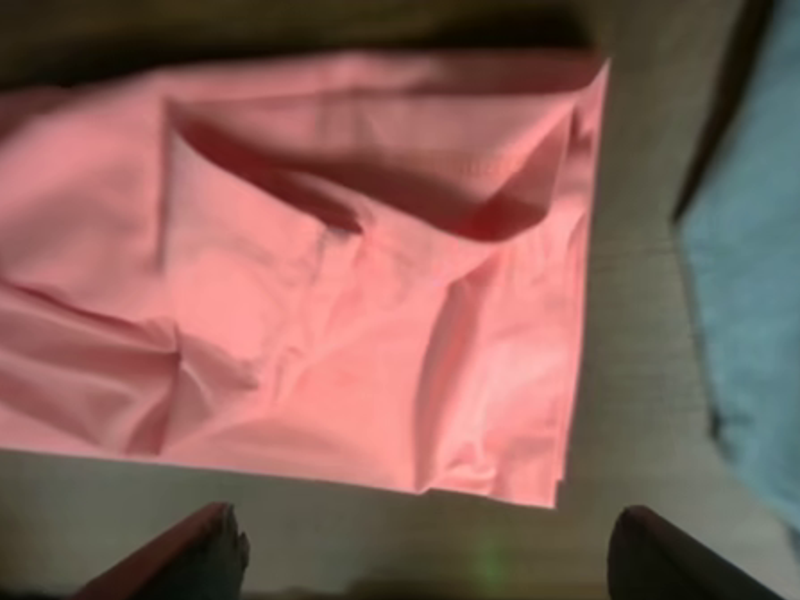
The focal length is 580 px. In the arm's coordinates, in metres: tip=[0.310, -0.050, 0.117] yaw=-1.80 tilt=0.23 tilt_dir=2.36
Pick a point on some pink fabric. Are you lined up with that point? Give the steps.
Pink fabric: at (224, 267)
Spot straight below the gripper: (463, 270)
Offset right in the image ≈ -0.074 m
Offset up in the image ≈ -0.009 m
Image right, in the arm's axes = (cos(yaw), sin(yaw)) = (cos(-1.80), sin(-1.80)) = (-0.227, -0.974)
Image up, in the arm's axes = (-sin(yaw), cos(yaw)) = (0.974, -0.227)
Move = offset right × image right + offset up × image up = -0.074 × (-0.227, -0.974) + (-0.009) × (0.974, -0.227) = (0.008, 0.074) m
Goal = tip + move = (0.310, -0.050) + (0.008, 0.074) = (0.318, 0.024) m
Length of the move = √(0.008² + 0.074²) = 0.074 m
Lined up (within 0.02 m)? 0.074 ≥ 0.02, so no
